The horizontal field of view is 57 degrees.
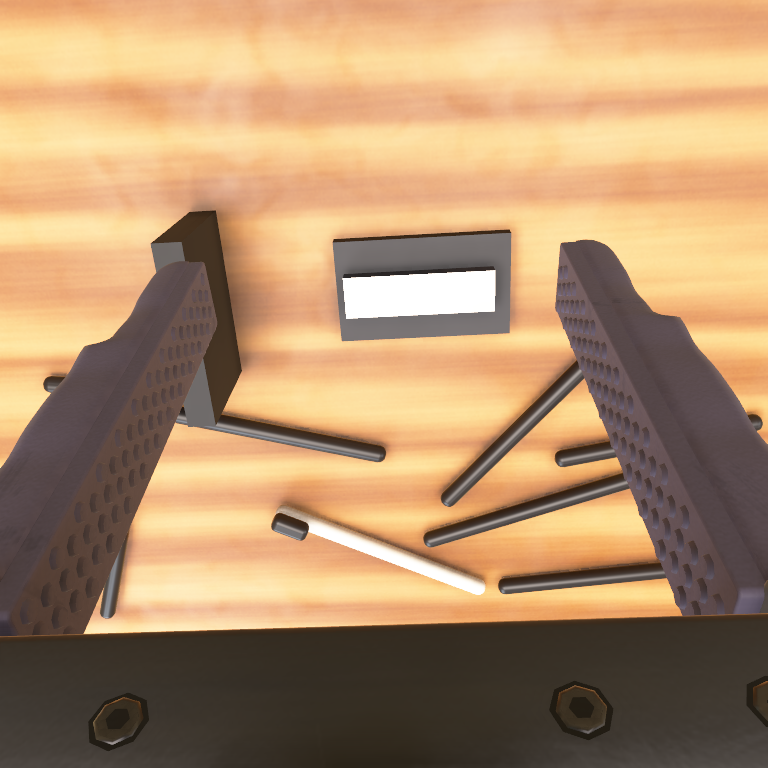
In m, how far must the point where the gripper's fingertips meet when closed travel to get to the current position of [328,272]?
0.253

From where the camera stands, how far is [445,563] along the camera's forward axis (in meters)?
0.506

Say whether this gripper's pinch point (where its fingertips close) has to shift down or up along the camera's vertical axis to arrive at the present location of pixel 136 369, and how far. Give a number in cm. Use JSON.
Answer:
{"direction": "down", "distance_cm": 2.1}

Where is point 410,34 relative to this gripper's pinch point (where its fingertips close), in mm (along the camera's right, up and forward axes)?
(14, 154, 192)

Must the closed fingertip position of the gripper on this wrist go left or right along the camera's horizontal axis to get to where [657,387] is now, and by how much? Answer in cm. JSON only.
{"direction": "right", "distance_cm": 4.3}

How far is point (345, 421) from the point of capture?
18.00 inches

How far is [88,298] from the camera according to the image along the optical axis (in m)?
0.424

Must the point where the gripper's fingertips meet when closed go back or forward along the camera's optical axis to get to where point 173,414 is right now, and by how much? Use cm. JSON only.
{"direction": "back", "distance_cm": 3.1}

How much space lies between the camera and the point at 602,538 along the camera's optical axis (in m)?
0.494

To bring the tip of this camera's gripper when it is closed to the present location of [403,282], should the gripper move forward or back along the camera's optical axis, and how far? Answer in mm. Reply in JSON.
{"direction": "forward", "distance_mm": 231}

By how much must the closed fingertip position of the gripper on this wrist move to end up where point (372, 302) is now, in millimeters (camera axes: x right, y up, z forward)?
(-6, 23, 236)

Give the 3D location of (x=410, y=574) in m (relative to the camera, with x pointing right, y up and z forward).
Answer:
(0.019, -0.137, 0.511)

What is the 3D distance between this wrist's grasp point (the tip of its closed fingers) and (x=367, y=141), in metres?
0.241

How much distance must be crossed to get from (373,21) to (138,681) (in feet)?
1.190

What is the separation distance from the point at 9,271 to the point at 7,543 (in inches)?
15.03

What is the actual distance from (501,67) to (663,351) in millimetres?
294

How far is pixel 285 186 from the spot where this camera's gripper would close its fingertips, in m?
0.248

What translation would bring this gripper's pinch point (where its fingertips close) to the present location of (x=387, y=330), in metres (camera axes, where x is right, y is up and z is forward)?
(0.002, 0.008, 0.254)

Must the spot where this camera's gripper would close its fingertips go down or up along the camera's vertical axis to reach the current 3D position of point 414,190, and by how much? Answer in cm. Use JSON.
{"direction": "up", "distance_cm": 8.4}

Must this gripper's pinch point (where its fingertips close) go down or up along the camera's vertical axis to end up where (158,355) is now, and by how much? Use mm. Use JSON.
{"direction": "down", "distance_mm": 18}
